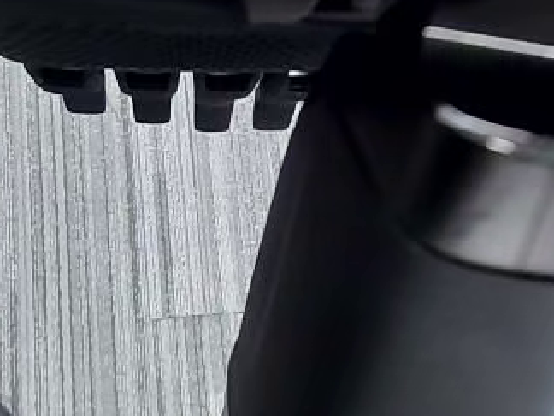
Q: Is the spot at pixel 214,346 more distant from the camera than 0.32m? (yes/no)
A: yes
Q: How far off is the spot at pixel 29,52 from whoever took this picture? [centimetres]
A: 7.1cm
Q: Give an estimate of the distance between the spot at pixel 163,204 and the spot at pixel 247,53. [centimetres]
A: 57.5cm
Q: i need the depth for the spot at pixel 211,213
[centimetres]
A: 65.5cm
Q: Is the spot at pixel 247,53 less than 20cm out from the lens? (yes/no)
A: yes
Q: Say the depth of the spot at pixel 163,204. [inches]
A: 24.6in
